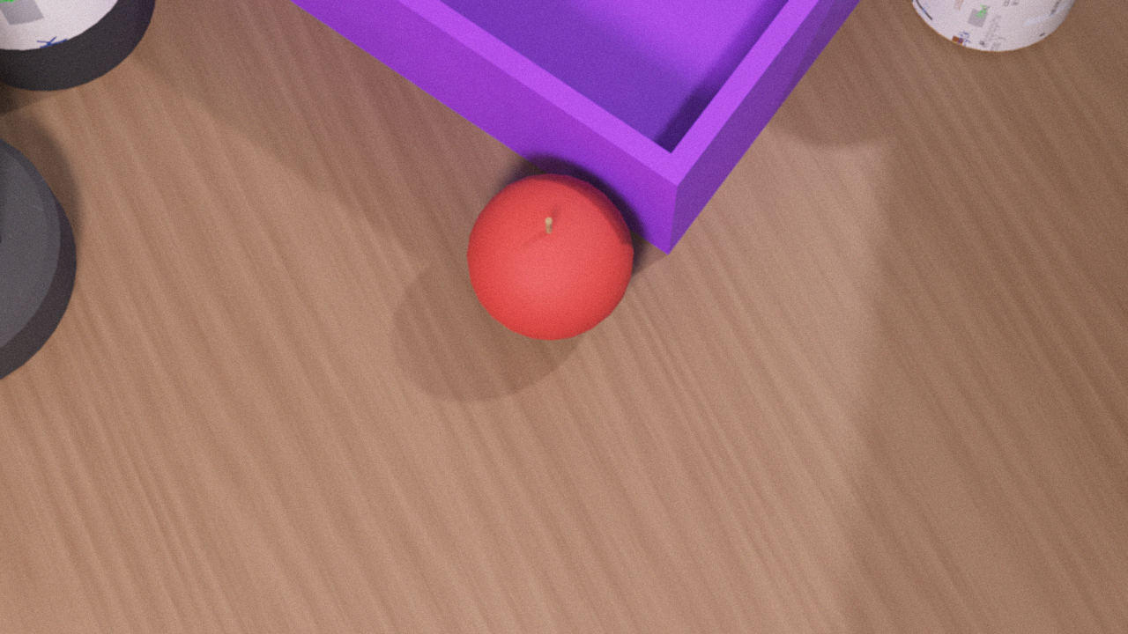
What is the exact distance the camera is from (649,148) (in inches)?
29.08

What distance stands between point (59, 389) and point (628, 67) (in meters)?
0.266

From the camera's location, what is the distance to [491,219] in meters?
0.756

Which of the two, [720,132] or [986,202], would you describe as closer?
[720,132]

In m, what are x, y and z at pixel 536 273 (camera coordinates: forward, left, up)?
(0.744, 0.010, 0.016)

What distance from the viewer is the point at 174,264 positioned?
80.5 centimetres

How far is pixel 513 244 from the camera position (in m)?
0.746

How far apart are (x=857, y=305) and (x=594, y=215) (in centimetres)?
12.0

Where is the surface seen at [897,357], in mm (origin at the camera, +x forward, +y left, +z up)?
(791, -133, -16)

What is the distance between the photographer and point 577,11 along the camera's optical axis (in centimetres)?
83.6

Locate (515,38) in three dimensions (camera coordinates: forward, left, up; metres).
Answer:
(0.832, 0.020, 0.117)

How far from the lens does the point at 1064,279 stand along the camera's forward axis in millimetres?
801

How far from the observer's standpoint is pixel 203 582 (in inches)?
30.12

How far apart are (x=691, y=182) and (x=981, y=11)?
14.5cm

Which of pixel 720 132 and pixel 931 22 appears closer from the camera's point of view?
pixel 720 132

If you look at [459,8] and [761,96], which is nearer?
[761,96]

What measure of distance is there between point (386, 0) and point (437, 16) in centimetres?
2.4

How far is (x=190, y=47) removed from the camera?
2.741ft

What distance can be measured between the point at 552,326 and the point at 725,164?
10.2cm

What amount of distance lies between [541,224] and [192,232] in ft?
0.513

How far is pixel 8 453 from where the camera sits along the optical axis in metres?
0.781
